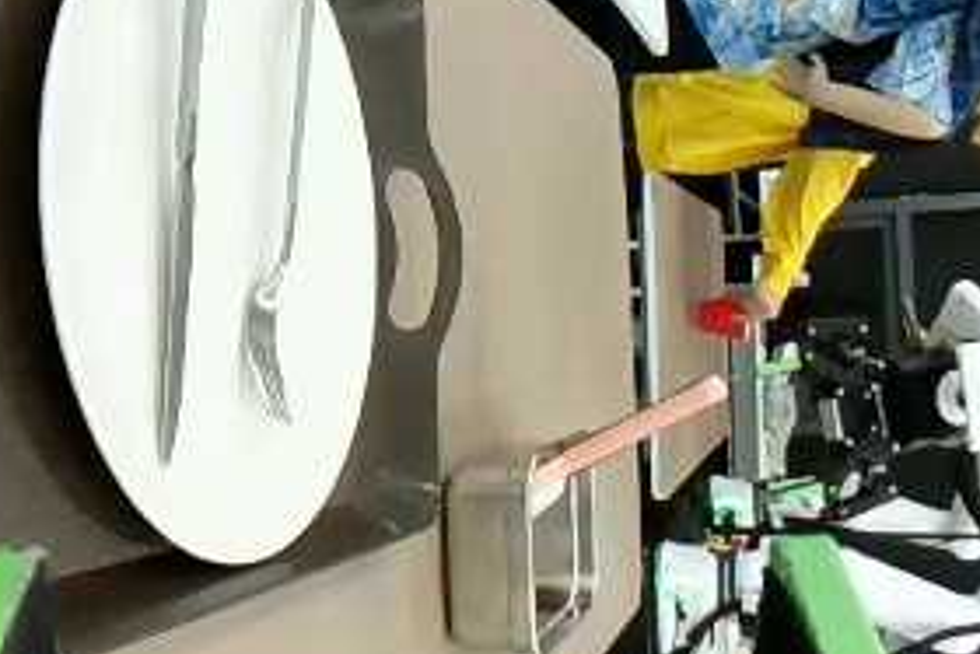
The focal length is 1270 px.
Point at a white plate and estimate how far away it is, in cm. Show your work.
Pixel: (243, 484)
Opposite edges: (208, 1), (208, 557)
Span in pixels = 557 - 1 = 556 px
Real span ≈ 19.6 cm
Depth = focal length × real span / span in pixels = 1270 × 19.6 / 556 = 44.8 cm
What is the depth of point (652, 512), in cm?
232.4
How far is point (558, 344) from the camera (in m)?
1.023
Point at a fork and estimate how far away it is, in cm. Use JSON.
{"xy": [260, 327], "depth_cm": 49.3}
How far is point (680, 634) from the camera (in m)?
2.216
